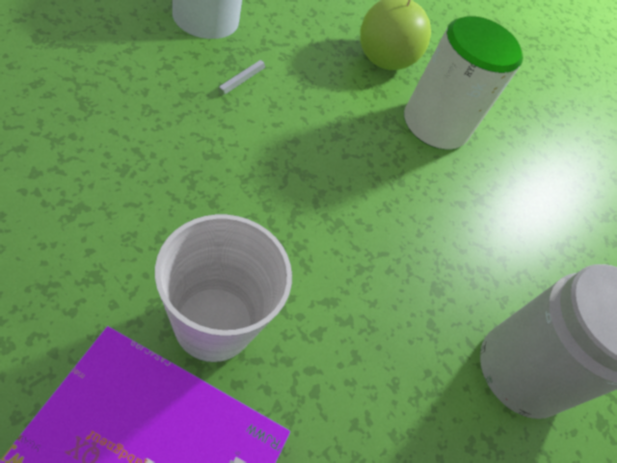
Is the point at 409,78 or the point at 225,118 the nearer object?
the point at 225,118

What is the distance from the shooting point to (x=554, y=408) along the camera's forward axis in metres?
0.379

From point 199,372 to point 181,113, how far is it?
24.4cm

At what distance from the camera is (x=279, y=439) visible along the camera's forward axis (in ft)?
1.070

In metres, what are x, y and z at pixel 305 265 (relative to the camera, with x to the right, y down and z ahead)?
(-0.003, 0.028, 0.434)

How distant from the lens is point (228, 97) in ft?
1.691

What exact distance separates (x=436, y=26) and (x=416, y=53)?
0.134 meters

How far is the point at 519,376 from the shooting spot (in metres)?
0.376

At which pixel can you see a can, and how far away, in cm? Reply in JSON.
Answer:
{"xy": [462, 81], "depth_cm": 47.2}

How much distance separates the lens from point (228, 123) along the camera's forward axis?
497mm

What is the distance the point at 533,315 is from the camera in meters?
0.361

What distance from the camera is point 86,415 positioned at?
0.309m

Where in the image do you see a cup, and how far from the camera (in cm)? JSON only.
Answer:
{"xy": [221, 284], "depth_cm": 39.6}

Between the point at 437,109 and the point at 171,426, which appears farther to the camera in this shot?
the point at 437,109

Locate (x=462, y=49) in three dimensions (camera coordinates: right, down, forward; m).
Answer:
(0.133, -0.157, 0.458)

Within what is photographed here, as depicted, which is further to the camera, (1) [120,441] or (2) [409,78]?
(2) [409,78]

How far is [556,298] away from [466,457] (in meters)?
0.132

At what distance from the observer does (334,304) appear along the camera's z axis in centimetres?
42.1

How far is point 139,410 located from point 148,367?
2.7cm
